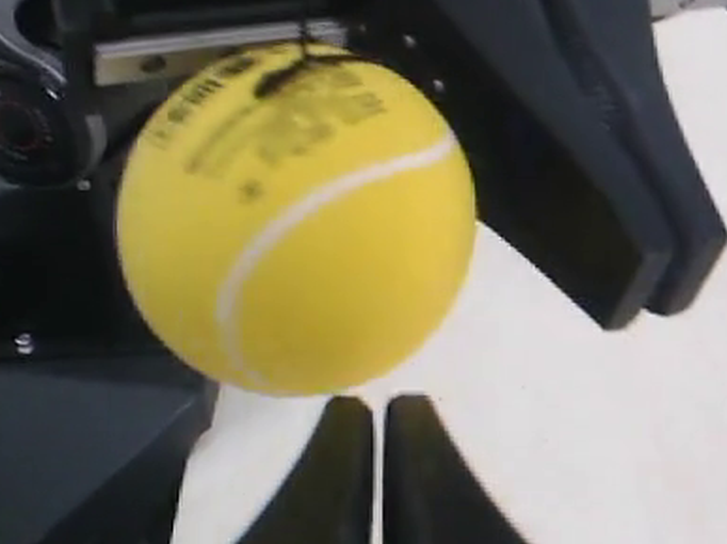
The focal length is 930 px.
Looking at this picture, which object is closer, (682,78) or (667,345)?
(667,345)

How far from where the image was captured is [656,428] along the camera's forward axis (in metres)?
0.409

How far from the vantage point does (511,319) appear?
1.554 ft

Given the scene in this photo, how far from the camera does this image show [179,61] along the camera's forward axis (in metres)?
0.182

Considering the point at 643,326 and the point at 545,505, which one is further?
the point at 643,326

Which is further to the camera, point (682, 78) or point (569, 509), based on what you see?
point (682, 78)

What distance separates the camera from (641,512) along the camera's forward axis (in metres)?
0.374

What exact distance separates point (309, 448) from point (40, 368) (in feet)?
1.186

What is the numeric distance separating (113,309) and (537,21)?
0.996 feet

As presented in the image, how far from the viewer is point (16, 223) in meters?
0.398

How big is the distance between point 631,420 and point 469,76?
11.28 inches

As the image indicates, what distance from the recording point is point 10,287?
1.382ft

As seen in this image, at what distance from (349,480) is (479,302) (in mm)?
397

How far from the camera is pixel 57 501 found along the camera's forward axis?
39.1 centimetres

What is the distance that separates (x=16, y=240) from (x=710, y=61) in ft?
1.776

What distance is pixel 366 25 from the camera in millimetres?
181

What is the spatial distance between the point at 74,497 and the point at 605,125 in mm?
308

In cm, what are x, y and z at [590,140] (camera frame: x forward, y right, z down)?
(15.2, 3.8, -2.2)

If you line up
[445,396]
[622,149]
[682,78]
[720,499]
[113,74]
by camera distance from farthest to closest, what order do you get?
[682,78]
[445,396]
[720,499]
[113,74]
[622,149]

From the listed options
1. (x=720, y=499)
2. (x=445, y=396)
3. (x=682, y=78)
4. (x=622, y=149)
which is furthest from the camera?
(x=682, y=78)

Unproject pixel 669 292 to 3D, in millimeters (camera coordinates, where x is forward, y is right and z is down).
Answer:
(152, 50, 3)

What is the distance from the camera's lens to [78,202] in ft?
1.264

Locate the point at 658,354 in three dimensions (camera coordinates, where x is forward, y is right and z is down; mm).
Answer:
(446, 141, 40)
